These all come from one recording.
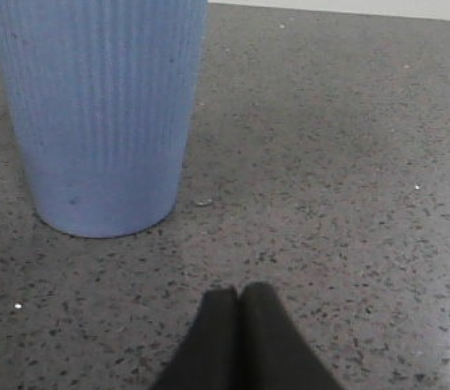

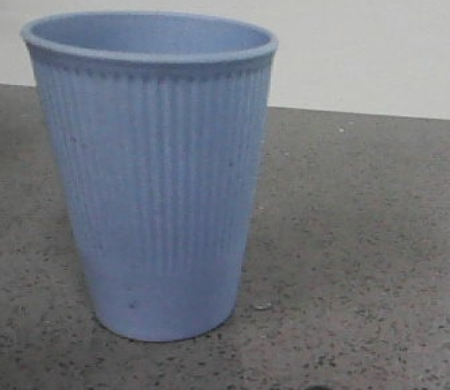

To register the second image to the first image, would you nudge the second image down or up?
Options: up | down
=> up
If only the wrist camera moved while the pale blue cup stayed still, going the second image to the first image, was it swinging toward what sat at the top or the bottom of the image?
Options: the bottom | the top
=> the bottom
